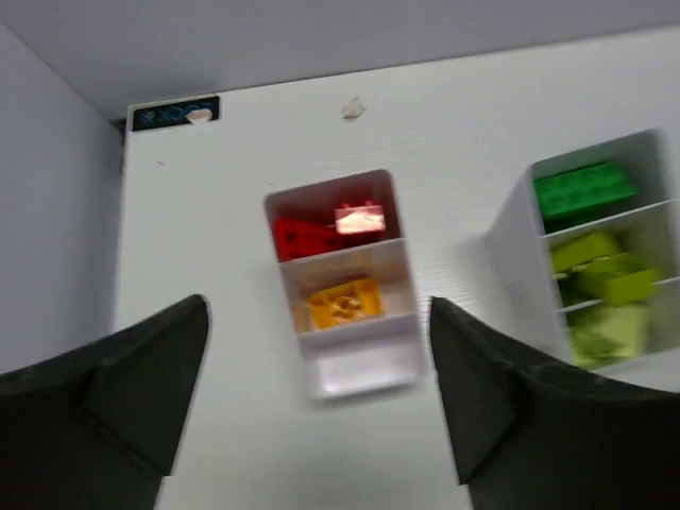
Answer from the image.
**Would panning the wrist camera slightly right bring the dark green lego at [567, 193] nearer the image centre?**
yes

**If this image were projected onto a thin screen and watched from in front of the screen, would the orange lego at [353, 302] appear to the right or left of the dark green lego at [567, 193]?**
left

